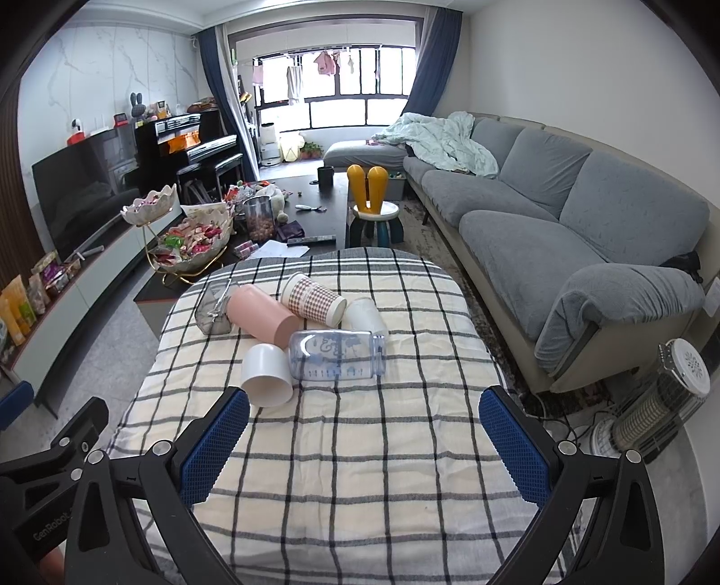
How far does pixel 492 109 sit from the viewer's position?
2070 millimetres

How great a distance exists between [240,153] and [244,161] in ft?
0.409

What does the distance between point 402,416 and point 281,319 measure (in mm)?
215

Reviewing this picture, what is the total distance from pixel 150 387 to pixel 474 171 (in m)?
2.095

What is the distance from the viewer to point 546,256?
2.574 feet

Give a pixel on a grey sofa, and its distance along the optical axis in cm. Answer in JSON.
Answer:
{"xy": [563, 234], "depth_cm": 96.4}

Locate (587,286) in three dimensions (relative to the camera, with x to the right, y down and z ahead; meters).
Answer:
(0.450, -0.047, 0.423)

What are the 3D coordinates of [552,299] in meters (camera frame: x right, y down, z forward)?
(0.508, -0.029, 0.626)

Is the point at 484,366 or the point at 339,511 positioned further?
the point at 484,366

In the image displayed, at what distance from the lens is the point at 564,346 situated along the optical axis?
0.530 metres

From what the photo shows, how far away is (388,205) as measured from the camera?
152.1cm

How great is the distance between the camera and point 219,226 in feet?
2.646

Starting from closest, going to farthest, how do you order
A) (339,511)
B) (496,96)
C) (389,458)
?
1. (339,511)
2. (389,458)
3. (496,96)

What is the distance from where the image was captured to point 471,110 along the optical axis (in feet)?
8.294

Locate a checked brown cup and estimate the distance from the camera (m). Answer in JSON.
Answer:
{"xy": [313, 299], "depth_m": 0.428}

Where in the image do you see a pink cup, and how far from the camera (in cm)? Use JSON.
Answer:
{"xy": [261, 315], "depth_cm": 39.7}

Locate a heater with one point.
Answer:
[662,401]

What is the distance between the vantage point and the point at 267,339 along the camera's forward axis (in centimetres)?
39.6

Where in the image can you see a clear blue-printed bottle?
[338,356]

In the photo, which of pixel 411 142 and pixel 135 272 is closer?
pixel 135 272

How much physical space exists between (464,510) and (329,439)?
0.182m

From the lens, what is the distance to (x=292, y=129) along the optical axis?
392.3 cm

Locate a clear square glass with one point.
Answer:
[214, 311]
